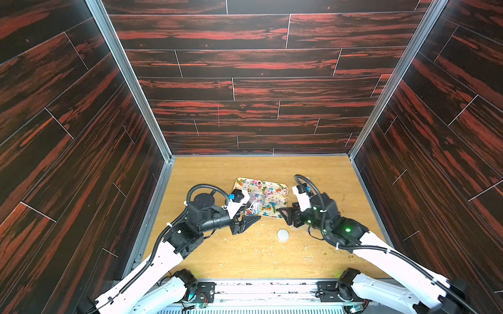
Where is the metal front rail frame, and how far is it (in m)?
(234, 296), 0.750 m
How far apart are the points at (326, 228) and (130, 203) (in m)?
0.847
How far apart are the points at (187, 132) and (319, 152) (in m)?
0.820
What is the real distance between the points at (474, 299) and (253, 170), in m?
0.963
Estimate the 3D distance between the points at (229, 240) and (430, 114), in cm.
94.2
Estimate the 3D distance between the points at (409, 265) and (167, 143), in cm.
121.8
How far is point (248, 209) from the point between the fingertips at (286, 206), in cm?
19.1
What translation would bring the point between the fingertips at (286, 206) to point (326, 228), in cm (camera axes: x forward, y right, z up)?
-19.7, 7.9, -3.2
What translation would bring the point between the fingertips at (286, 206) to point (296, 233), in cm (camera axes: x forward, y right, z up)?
14.8, 7.6, -15.3
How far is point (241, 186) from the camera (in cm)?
106.3
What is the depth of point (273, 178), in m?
1.114
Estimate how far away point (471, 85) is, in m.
0.574
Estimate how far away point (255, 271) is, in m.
0.804
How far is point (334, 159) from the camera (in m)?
1.209
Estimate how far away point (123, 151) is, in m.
0.846
